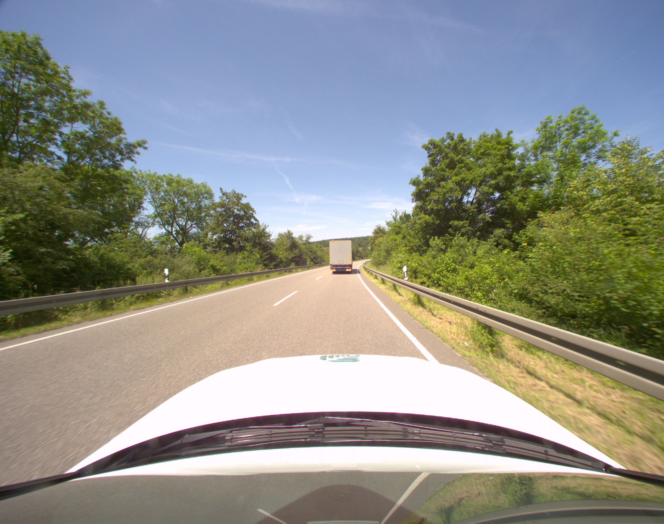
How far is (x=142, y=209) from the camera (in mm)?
36917

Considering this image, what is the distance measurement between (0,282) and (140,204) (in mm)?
29055

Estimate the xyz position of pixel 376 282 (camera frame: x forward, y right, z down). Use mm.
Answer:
(16552, 2661, 1439)

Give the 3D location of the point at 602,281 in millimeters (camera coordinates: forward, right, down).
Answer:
(4042, 4321, 333)

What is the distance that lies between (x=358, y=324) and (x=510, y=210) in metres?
13.7

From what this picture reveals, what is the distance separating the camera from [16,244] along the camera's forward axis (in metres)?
7.59

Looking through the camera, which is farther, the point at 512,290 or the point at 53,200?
the point at 53,200

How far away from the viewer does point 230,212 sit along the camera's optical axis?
107ft

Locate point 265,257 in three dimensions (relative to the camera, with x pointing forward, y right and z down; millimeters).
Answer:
(31933, -9139, -421)

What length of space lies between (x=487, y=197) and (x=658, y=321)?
12.9 meters

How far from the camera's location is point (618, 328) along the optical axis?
4351 mm

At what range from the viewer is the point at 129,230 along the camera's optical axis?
94.1ft

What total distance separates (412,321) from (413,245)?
49.5ft

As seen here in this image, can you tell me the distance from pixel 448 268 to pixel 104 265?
16.8 m

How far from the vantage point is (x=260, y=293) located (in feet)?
39.6

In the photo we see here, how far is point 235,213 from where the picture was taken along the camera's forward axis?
117ft

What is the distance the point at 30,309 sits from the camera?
5.83 meters

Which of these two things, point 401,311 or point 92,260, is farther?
point 92,260

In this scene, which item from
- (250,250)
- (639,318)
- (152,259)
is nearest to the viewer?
(639,318)

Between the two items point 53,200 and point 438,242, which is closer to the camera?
point 53,200

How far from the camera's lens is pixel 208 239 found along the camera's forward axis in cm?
3493

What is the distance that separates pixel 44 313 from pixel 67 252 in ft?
12.6

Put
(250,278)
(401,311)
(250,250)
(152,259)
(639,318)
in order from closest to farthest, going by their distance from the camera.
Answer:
1. (639,318)
2. (401,311)
3. (152,259)
4. (250,278)
5. (250,250)
